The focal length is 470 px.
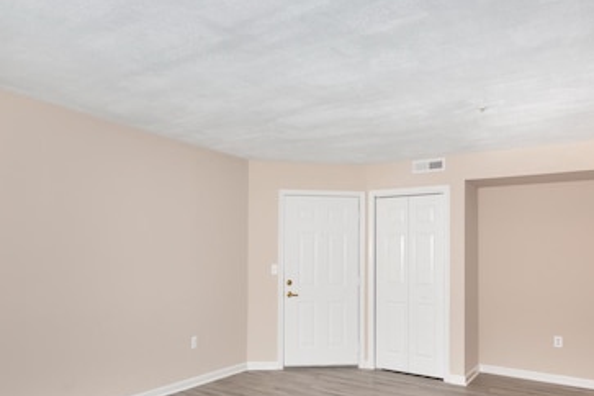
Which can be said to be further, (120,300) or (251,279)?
(251,279)

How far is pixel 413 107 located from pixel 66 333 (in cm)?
314

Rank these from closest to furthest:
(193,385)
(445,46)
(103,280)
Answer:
(445,46)
(103,280)
(193,385)

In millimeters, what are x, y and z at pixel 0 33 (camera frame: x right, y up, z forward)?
(-1531, 849, 2334)

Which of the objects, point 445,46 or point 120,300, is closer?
point 445,46

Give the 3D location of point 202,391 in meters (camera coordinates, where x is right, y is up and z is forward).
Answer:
(-0.93, -1.90, 4.36)

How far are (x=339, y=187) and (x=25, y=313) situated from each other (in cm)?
378

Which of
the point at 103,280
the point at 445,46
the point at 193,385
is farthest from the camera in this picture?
the point at 193,385

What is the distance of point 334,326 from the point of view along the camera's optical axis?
18.4 feet

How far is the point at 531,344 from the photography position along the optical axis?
561 centimetres

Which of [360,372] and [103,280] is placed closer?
[103,280]

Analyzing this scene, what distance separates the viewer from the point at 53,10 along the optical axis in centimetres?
215

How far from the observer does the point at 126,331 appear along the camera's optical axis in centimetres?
386

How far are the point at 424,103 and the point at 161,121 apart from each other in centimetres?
207

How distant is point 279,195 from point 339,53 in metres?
3.01

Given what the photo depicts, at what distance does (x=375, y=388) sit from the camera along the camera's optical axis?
4.77 meters

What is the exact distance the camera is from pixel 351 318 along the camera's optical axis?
567 cm

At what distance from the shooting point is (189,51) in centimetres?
266

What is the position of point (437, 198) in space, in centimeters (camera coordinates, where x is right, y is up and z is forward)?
(150, -4, 555)

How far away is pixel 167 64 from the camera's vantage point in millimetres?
2824

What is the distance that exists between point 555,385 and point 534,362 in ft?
1.00

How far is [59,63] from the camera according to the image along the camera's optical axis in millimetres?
2718

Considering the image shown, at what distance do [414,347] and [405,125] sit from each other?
263 centimetres
